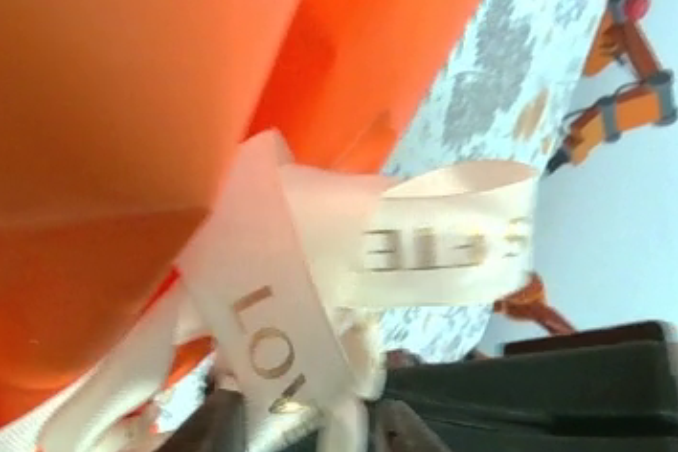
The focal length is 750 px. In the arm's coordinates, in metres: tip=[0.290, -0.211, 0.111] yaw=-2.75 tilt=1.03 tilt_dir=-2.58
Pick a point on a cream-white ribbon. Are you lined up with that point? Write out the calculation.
Cream-white ribbon: at (303, 251)
Spot straight below the gripper: (272, 393)
Error right in the picture ≈ 0.014 m
Error up in the picture ≈ 0.027 m
Picture right, in the arm's axes = (cos(yaw), sin(yaw)) = (cos(-2.75), sin(-2.75)) = (-0.924, -0.382)
Picture up, in the arm's axes = (-sin(yaw), cos(yaw)) = (0.382, -0.924)
Move = error right × picture right + error up × picture up = 0.014 × (-0.924, -0.382) + 0.027 × (0.382, -0.924) = (-0.003, -0.030) m
Goal = tip + move = (0.290, -0.211) + (-0.003, -0.030) = (0.287, -0.241) m
Distance to move = √((-0.003)² + (-0.030)²) = 0.030 m
Lined up (within 0.02 m)? 0.030 ≥ 0.02, so no
